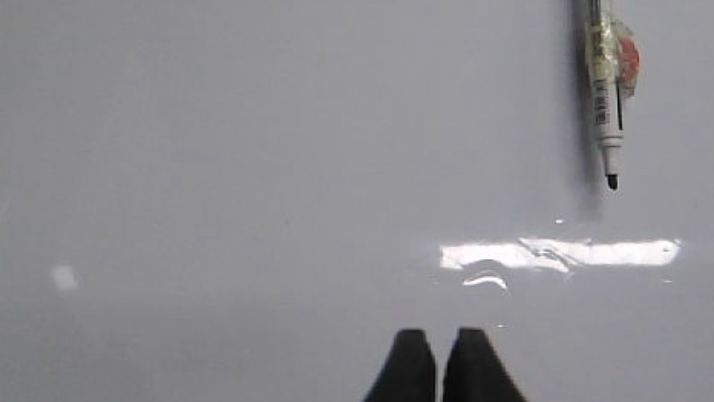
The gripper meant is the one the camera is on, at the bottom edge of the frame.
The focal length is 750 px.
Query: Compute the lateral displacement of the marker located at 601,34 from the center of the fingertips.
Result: right 0.088 m
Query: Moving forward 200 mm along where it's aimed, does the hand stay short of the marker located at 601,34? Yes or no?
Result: yes
